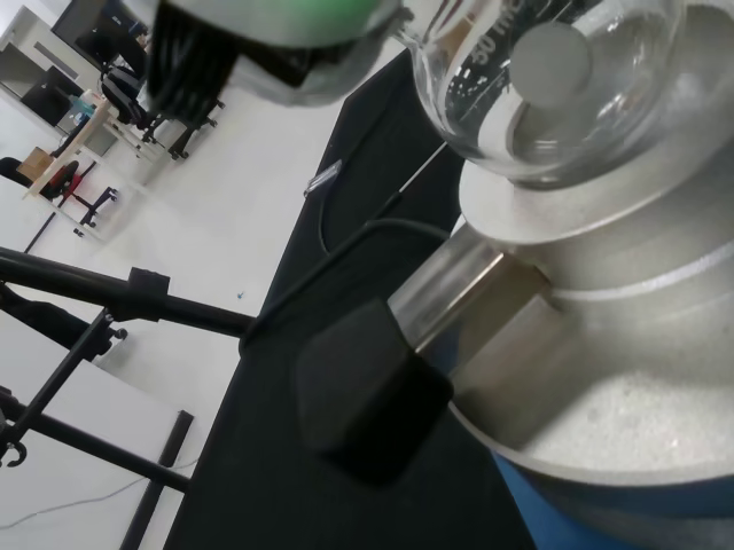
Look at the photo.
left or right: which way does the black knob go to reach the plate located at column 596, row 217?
right
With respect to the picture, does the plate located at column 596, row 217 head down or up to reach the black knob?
down
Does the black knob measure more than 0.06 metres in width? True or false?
false
